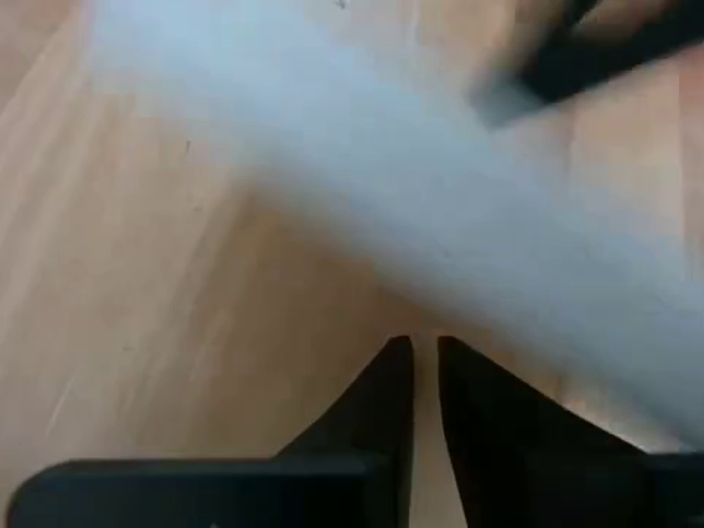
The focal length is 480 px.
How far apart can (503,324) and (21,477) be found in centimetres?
9.5

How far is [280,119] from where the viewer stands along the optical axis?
11.0 cm

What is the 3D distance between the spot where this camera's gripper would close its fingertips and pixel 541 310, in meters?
0.030

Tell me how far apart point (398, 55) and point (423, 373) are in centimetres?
8.3

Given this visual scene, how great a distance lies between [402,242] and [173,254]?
4.8cm

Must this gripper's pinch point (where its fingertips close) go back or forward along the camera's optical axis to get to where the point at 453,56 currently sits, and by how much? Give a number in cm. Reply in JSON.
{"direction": "forward", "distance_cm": 2.3}

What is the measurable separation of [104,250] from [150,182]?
0.64 inches

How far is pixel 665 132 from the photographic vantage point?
15.0 cm

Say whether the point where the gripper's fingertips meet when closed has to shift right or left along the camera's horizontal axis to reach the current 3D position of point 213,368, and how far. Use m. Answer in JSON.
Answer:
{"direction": "left", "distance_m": 0.042}

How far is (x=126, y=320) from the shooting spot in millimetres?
89

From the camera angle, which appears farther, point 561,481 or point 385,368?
point 385,368

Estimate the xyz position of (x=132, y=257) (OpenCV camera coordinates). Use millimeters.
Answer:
(-42, -1, 93)

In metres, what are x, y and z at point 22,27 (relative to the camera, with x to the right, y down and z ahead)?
(-0.066, -0.048, 0.099)

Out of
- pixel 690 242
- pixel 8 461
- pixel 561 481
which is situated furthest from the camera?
pixel 690 242

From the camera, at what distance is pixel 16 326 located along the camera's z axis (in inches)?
3.30

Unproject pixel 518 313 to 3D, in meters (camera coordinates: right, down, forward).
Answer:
(0.039, 0.011, 0.108)

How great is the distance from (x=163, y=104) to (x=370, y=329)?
2.56 inches

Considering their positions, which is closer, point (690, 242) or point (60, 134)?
point (60, 134)

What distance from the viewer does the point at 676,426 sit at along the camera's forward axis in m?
0.112

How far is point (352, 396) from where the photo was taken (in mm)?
75

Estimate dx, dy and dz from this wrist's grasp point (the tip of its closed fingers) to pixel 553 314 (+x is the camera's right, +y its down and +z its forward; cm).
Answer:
(3.2, -0.8, 0.1)

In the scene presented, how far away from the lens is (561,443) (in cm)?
5.9

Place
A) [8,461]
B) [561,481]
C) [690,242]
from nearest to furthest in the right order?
1. [561,481]
2. [8,461]
3. [690,242]

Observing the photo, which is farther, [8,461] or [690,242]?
[690,242]

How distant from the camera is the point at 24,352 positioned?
0.272ft

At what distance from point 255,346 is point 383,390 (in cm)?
3.0

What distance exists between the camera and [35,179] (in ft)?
0.300
